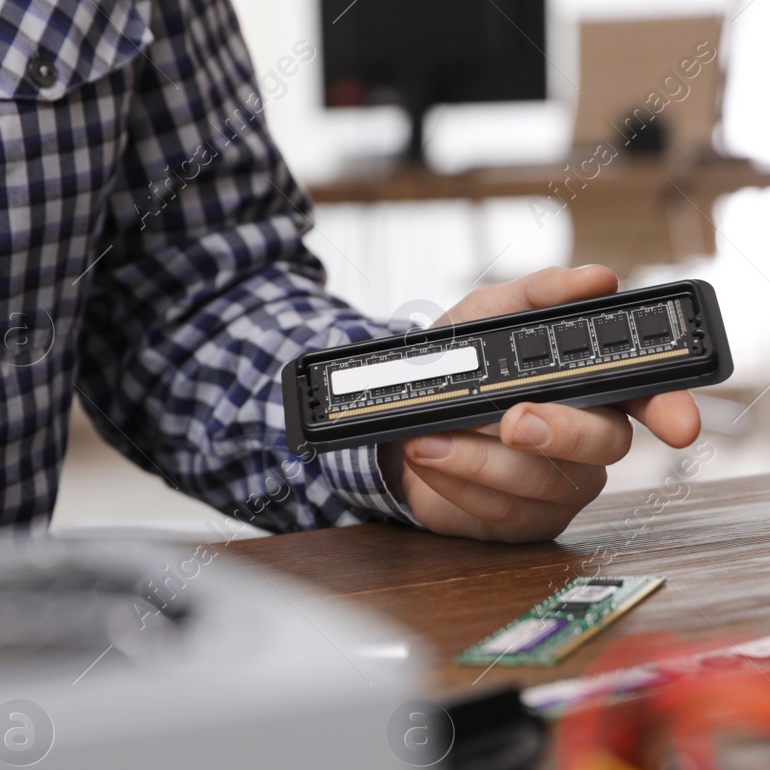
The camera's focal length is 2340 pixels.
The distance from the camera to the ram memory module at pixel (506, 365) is 79.0 cm.
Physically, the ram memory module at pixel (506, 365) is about 15.0 cm in length.
